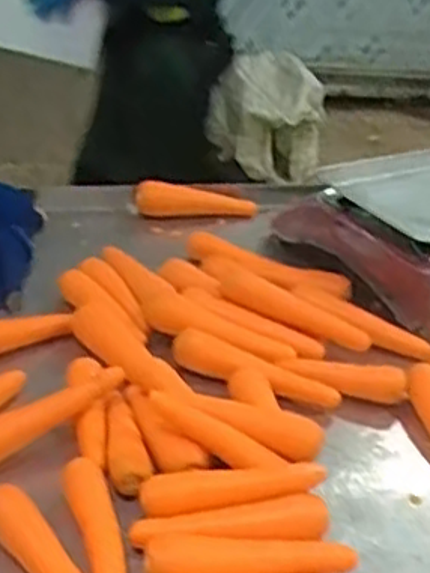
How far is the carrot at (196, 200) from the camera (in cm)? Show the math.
Edge pixels: (134, 204), (256, 204)
Real size ≈ 18.9 cm
Size in the image = 256 − 134 = 122 px
Focal length ≈ 860 px
Distance from the camera = focal length × real size ÷ size in the image = 860 × 18.9 ÷ 122 = 133.2 cm
